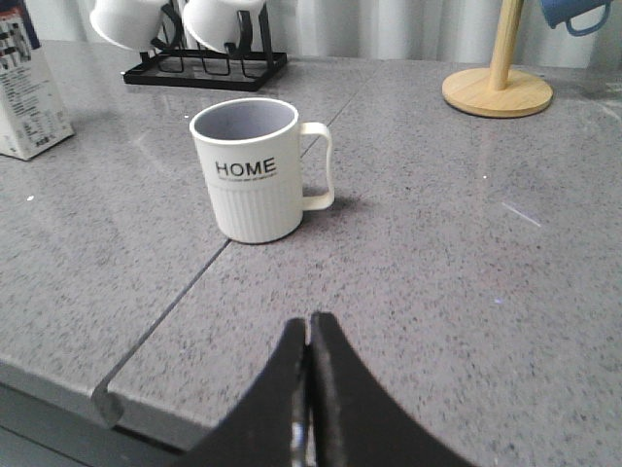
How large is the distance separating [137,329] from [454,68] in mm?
568

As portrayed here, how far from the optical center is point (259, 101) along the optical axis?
1.286 ft

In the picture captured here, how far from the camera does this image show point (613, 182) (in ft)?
1.419

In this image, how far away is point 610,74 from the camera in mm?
630

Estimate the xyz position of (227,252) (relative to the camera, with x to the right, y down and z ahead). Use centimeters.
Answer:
(-6.6, 2.5, 39.1)

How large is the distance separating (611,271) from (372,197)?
7.58 inches

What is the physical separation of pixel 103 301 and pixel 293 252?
14.7 centimetres

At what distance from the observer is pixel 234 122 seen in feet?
1.299

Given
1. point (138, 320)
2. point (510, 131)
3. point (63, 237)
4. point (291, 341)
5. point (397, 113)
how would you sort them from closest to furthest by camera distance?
point (291, 341) → point (138, 320) → point (63, 237) → point (510, 131) → point (397, 113)

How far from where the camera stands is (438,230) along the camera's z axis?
39.5cm

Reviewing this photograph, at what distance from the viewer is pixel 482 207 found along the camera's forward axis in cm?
41.6

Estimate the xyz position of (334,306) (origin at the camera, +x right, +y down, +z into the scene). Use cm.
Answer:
(1.9, 5.9, 33.4)

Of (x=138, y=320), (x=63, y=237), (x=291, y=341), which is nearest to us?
(x=291, y=341)

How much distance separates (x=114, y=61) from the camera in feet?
2.745

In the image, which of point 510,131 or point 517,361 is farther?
point 510,131

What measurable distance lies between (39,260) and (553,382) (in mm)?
391

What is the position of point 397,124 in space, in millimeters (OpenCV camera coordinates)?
(104, -115, 561)

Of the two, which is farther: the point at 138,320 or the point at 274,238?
the point at 274,238

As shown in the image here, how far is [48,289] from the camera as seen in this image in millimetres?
372

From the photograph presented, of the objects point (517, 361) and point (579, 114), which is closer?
point (517, 361)

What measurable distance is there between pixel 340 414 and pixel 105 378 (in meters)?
0.273

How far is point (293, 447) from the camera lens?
64 mm

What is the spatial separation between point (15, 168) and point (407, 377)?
1.597 feet
